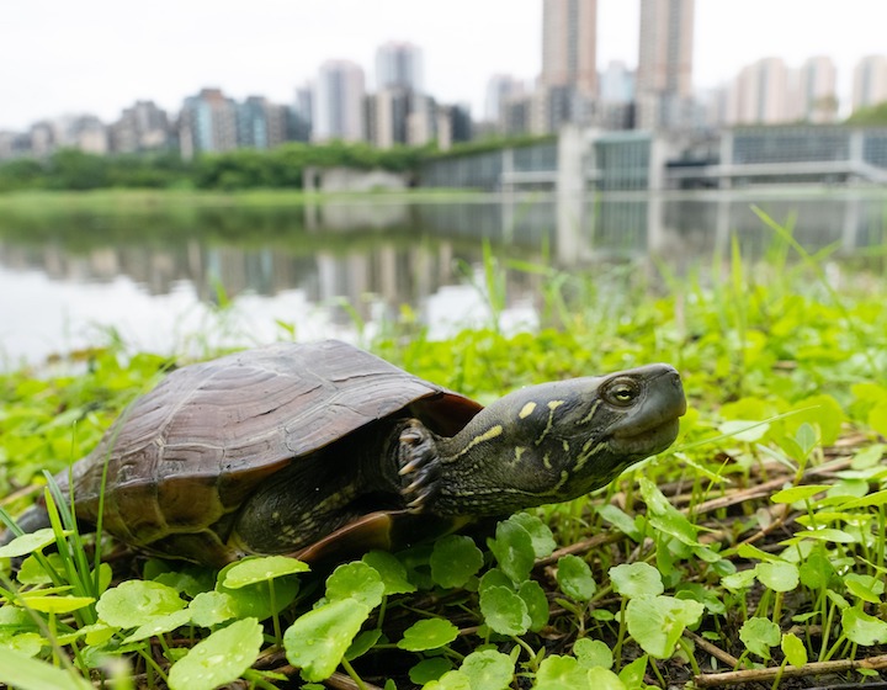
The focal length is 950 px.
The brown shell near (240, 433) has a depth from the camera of 34.1 centimetres.
